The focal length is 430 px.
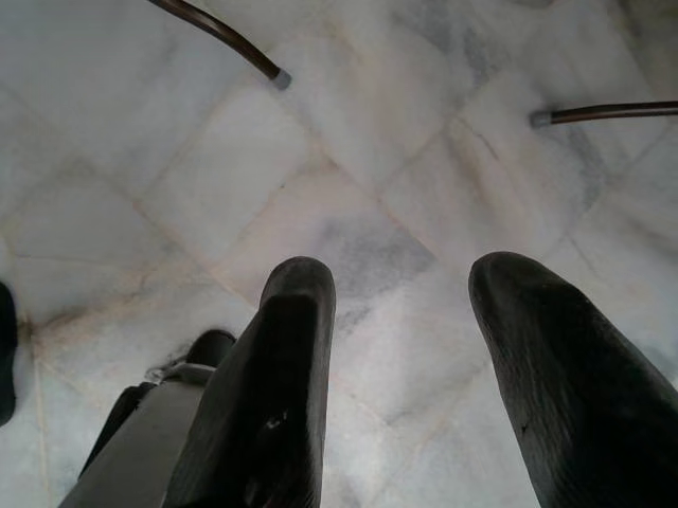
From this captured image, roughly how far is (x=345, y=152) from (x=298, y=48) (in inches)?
6.86

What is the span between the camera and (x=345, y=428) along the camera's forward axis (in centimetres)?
64.1

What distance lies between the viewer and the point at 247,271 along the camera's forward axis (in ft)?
2.048

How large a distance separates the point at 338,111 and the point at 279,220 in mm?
192

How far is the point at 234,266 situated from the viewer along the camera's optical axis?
622mm

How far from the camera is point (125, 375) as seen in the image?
0.593 meters

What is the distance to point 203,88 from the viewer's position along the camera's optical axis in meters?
0.623

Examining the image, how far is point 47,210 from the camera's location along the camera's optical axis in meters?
0.585

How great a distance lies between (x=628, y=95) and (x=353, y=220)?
23.21 inches

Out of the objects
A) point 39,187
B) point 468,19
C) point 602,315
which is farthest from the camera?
point 468,19

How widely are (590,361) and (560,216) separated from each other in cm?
74.7

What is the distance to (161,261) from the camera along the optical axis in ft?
1.988

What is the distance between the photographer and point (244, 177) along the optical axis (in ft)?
2.066

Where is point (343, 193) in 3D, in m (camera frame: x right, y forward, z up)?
(0.004, 0.655, 0.085)

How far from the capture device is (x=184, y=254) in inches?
24.06

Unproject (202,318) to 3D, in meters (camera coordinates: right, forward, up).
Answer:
(-0.197, 0.611, -0.098)

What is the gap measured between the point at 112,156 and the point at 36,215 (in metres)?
0.129

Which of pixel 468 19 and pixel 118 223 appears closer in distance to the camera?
pixel 118 223

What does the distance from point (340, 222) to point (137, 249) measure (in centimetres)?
29.4

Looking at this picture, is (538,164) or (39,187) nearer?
(39,187)

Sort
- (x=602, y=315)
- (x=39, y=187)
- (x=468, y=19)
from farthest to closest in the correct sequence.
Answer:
(x=468, y=19)
(x=39, y=187)
(x=602, y=315)

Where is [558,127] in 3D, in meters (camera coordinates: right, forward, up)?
(0.376, 0.739, 0.210)
